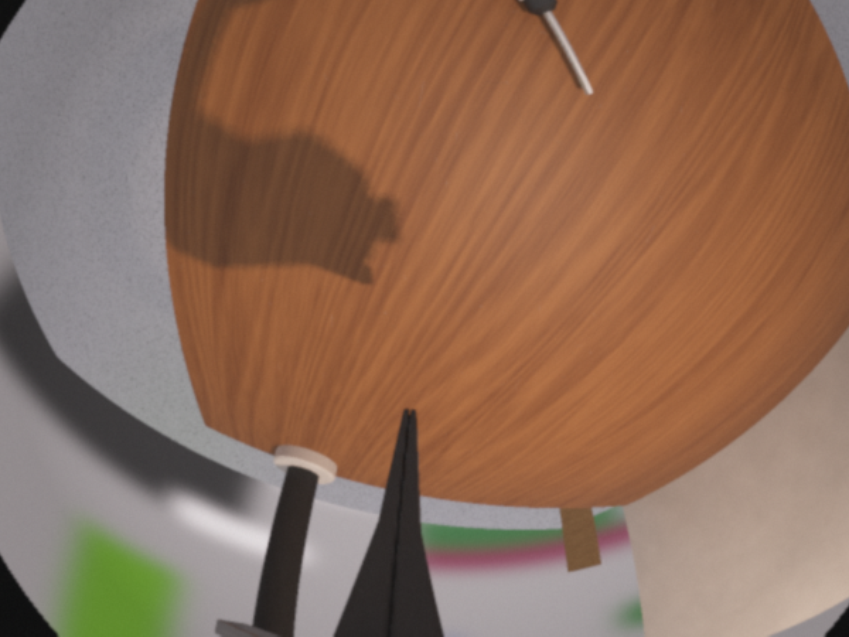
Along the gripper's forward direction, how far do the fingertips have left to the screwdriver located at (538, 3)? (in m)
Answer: ~0.058 m
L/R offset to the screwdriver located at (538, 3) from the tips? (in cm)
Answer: Right 5.3 cm
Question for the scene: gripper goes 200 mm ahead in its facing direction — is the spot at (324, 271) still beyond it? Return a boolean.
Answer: False
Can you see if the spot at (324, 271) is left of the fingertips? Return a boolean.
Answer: True
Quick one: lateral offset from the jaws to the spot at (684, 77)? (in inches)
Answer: Right 5.7 in
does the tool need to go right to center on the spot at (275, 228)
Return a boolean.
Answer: False
